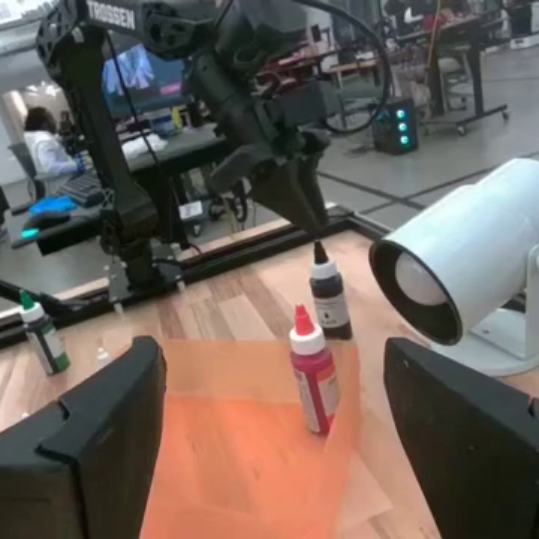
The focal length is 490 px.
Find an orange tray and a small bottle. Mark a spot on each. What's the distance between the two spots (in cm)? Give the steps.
Orange tray: pixel (249, 484), depth ~ 39.1 cm
Small bottle: pixel (312, 358), depth ~ 39.0 cm
Difference across the image ~ 11.4 cm
Depth difference = 39.1 - 39.0 = 0.1 cm
Distance = sqrt(difference across the image**2 + depth difference**2) = sqrt(11.4**2 + 0.1**2) = 11.4 cm
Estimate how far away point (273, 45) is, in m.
0.435
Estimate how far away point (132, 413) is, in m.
0.081
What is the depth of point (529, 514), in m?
0.063
